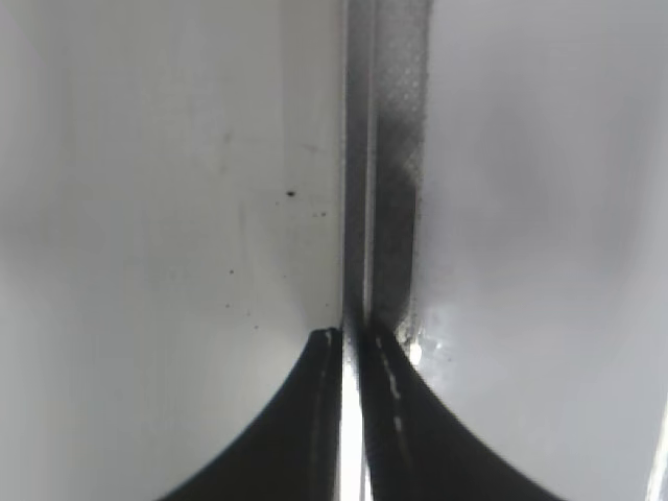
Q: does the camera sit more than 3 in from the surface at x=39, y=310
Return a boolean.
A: True
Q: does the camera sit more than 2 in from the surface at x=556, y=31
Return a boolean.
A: True
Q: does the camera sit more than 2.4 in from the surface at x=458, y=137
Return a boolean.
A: True
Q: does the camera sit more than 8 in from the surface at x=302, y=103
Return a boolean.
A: False
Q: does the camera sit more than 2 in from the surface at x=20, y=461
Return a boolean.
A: True
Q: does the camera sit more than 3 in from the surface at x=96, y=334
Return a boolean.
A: True
